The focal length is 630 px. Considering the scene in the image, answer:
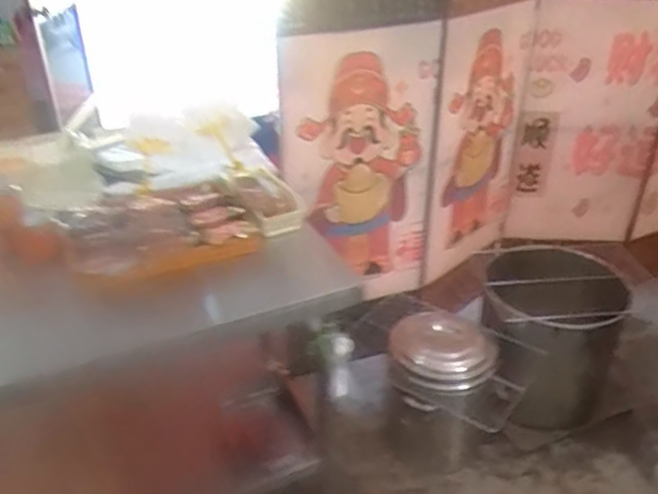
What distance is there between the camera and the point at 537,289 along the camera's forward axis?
85.63 inches

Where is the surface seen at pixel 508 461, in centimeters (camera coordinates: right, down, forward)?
(61.0, 72.5, 213.3)

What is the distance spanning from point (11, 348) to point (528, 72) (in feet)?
5.681

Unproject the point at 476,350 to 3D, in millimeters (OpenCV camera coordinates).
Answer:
(426, 299, 1816)

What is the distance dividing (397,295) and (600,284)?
2.377ft

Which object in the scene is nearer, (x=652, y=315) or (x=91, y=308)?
(x=91, y=308)

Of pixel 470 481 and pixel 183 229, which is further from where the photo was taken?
pixel 470 481

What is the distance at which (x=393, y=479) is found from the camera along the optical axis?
6.626 ft

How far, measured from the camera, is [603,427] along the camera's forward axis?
6.968 ft

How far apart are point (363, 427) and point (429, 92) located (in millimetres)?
1088

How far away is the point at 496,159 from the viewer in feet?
7.338

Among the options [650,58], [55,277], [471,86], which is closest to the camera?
[55,277]

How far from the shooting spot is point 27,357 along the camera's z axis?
1533 mm

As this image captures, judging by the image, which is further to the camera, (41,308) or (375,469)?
(375,469)

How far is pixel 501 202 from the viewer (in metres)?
2.361

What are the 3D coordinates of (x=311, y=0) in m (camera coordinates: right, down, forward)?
(-0.041, -0.570, 1.457)

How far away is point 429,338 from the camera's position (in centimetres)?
193.8

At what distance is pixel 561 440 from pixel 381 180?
3.609ft

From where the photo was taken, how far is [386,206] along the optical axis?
2028 millimetres

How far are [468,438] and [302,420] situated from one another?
26.07 inches

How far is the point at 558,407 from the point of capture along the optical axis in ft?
7.216

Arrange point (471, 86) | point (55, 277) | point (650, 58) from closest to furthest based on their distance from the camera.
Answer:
1. point (55, 277)
2. point (471, 86)
3. point (650, 58)

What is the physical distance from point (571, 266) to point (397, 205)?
2.363 feet
